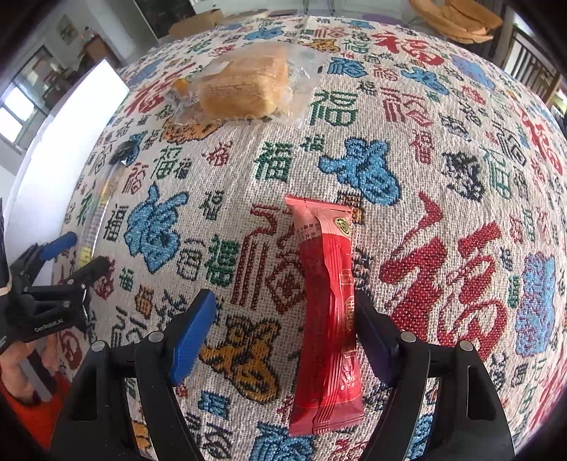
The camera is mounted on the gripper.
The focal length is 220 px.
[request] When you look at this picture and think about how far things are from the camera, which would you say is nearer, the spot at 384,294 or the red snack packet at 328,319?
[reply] the red snack packet at 328,319
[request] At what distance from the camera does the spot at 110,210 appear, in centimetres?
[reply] 18 cm
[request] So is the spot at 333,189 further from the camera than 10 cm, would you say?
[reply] yes
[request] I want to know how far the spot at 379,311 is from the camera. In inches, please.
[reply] 5 in
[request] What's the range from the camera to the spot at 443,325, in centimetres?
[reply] 10 cm
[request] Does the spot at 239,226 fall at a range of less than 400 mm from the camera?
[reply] yes
